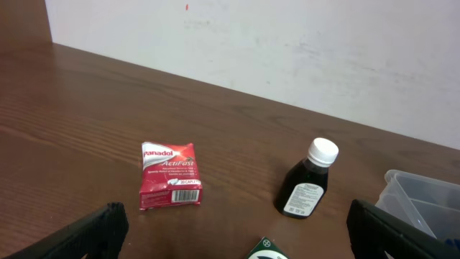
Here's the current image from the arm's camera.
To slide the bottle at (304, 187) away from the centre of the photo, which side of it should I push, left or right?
left
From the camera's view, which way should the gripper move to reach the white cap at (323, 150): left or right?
right
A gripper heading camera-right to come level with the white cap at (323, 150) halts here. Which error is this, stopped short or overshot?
stopped short
